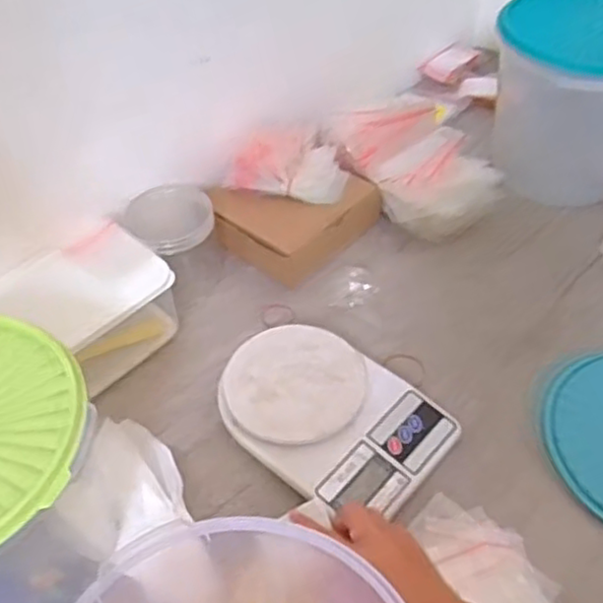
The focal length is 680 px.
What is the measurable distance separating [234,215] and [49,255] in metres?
0.205

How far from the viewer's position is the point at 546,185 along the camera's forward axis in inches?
37.23

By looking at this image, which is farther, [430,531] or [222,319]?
[222,319]

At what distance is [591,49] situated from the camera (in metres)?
0.747

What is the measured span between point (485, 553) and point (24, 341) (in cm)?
40.3

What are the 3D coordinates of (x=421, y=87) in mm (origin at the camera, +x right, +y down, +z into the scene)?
(189, -339, 1093)

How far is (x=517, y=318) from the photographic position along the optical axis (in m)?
0.761

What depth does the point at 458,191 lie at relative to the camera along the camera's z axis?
0.811 meters

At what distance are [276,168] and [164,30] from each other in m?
0.216

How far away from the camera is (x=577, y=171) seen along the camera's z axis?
917 millimetres

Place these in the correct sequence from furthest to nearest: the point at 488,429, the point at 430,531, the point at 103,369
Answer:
the point at 103,369 → the point at 488,429 → the point at 430,531

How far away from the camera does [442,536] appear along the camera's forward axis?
564mm

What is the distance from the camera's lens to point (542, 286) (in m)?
0.780

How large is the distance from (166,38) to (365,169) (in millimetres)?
285

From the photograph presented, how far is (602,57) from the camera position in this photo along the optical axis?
72.8cm

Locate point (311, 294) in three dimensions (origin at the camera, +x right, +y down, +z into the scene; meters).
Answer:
(0.011, -0.008, 0.773)

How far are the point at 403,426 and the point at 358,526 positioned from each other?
5.84 inches

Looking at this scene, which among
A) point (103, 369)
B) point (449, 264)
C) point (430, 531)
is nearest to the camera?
point (430, 531)

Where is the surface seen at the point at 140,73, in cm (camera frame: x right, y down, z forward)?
(-19.0, -26.9, 79.9)

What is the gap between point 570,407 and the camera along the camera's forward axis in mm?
649

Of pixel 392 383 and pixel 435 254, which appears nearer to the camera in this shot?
pixel 392 383

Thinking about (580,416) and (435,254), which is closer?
(580,416)

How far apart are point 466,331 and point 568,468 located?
17.8 centimetres
